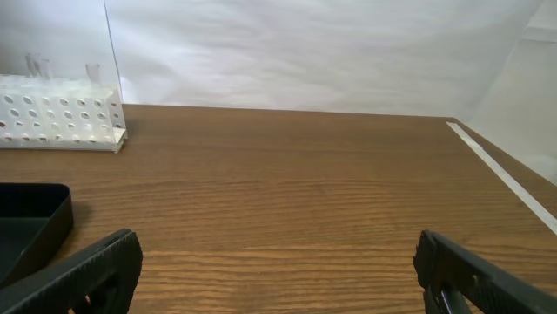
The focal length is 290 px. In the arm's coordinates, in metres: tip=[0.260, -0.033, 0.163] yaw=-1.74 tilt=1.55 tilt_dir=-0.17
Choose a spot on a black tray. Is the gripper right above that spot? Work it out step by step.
Black tray: at (36, 203)
Spot straight below the gripper: below the image
Gap right in the image ≈ -0.249 m
Gap up in the image ≈ 0.161 m
Image right, in the arm's axes = (cos(yaw), sin(yaw)) = (cos(-1.74), sin(-1.74)) = (-0.168, -0.986)
Image up, in the arm's axes = (-sin(yaw), cos(yaw)) = (0.986, -0.168)
Move = gap right × image right + gap up × image up = -0.249 × (-0.168, -0.986) + 0.161 × (0.986, -0.168) = (0.201, 0.218) m
Target = tip + move = (0.260, -0.033) + (0.201, 0.218) = (0.461, 0.185) m
Length of the move = √(0.201² + 0.218²) = 0.297 m
Lined up (within 0.02 m)? 0.297 ≥ 0.02, so no
